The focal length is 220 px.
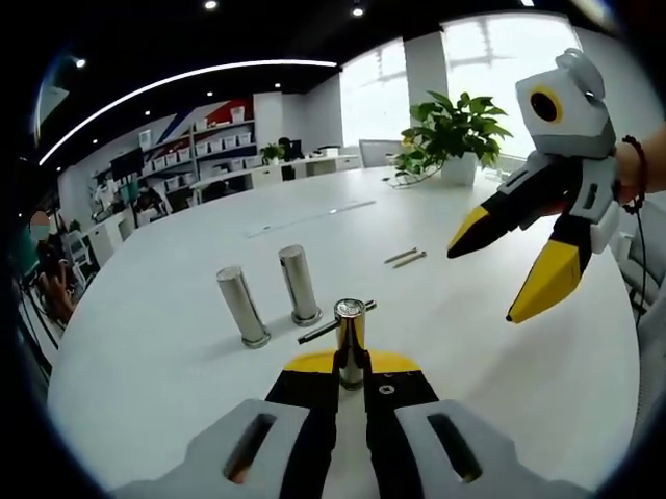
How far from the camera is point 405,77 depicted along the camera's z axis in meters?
2.439

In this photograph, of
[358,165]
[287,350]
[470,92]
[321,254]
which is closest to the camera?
[287,350]

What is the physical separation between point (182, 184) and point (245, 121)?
2.091m

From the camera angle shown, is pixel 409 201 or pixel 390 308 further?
pixel 409 201

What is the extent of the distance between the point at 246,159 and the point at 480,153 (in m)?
4.927

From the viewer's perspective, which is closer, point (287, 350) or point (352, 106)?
point (287, 350)

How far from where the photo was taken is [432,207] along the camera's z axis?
1.488ft

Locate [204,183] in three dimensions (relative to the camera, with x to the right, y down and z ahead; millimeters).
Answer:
(-2078, -1022, 2633)

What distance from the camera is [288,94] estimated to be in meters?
4.609

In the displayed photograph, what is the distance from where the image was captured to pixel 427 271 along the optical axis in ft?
0.762

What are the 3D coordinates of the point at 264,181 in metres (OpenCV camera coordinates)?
(-1.055, -0.931, 2.619)

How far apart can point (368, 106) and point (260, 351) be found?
164.98 inches

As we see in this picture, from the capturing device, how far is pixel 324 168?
3.447 meters

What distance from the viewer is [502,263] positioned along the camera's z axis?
23.2cm

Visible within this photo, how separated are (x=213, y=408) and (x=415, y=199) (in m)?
0.546

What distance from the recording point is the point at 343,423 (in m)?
0.098

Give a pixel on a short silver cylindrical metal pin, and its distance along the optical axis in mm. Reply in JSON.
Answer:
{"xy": [350, 332], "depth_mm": 95}

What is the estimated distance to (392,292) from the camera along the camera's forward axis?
0.676 feet
